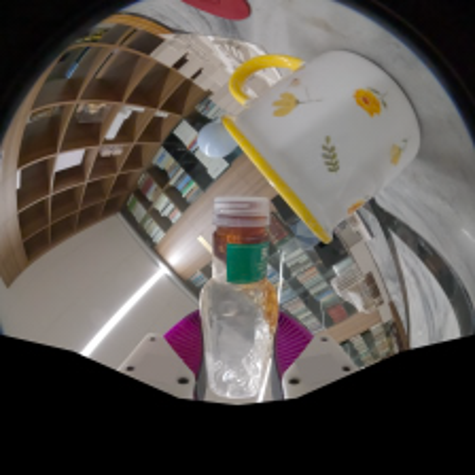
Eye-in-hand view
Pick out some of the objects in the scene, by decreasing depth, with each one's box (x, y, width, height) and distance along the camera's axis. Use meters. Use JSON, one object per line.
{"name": "book", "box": [131, 201, 15, 22], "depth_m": 2.717}
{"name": "book", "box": [170, 208, 12, 15], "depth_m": 2.565}
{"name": "book", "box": [153, 195, 17, 19], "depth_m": 2.518}
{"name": "book", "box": [187, 187, 17, 17], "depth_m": 2.392}
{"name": "book", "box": [176, 174, 15, 17], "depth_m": 2.339}
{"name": "book", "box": [182, 180, 15, 17], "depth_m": 2.337}
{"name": "book", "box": [269, 212, 22, 34], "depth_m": 2.312}
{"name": "book", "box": [168, 161, 12, 19], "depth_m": 2.305}
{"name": "book", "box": [174, 121, 23, 27], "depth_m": 2.058}

